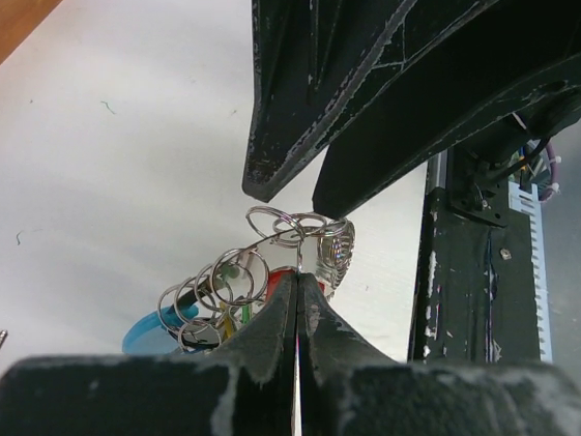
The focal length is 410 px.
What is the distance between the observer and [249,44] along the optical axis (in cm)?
44.2

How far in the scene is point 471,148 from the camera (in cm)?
42.7

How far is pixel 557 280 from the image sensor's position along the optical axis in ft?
1.300

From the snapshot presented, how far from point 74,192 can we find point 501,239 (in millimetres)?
392

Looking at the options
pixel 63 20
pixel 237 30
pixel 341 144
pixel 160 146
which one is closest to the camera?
pixel 341 144

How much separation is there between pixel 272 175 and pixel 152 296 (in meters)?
0.214

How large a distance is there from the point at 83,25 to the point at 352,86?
0.400 m

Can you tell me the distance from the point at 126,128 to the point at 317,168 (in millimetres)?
173

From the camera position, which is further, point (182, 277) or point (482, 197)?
point (482, 197)

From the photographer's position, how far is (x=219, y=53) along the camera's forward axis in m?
0.424

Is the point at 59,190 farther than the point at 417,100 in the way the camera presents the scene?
Yes

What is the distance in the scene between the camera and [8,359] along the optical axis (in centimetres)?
25.4

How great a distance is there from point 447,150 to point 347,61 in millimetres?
382

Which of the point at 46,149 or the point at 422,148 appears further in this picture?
the point at 46,149

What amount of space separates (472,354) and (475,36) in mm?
297

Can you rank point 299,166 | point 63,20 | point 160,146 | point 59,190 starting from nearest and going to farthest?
point 299,166, point 59,190, point 160,146, point 63,20

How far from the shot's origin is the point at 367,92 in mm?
96

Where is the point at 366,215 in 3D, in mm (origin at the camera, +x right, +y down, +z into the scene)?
(71, -2, 377)

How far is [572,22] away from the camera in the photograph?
0.315 feet

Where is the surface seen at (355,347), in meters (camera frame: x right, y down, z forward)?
(0.013, 0.026, 0.080)

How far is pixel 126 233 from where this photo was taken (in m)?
0.310

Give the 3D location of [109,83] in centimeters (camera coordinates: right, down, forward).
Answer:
(-16.3, -12.1, 37.1)

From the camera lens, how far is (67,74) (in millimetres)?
364
